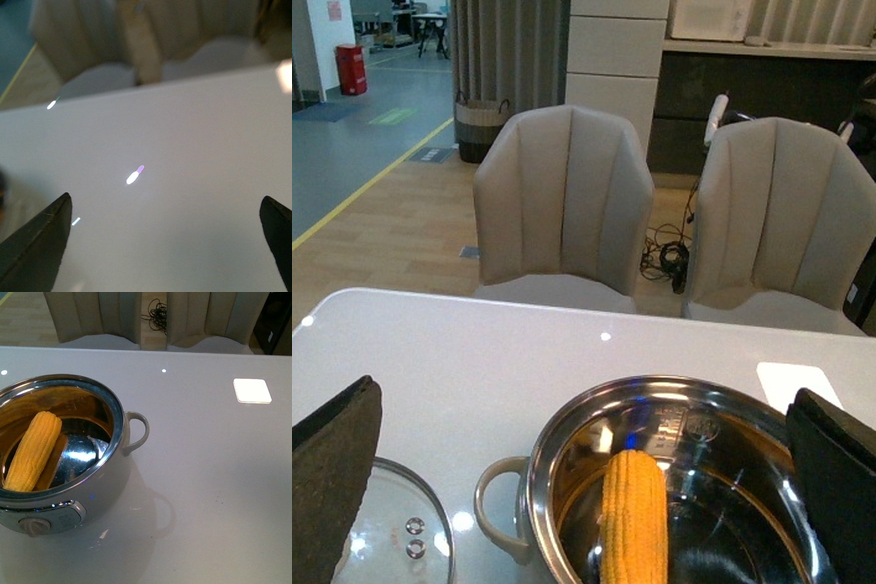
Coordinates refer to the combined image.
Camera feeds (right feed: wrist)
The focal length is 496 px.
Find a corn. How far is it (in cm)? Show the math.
Position in the image: (634, 516)
Endpoints: (599, 516), (667, 516)
Apparent size = 667 - 599 = 68 px
Actual size ≈ 5.0 cm
Depth = focal length * actual size / apparent size = 496 * 5.0 / 68 = 36.5 cm
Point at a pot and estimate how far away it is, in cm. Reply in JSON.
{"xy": [541, 492], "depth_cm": 34.4}
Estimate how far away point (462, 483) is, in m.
0.506
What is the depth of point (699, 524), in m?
0.423
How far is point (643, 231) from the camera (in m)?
1.296
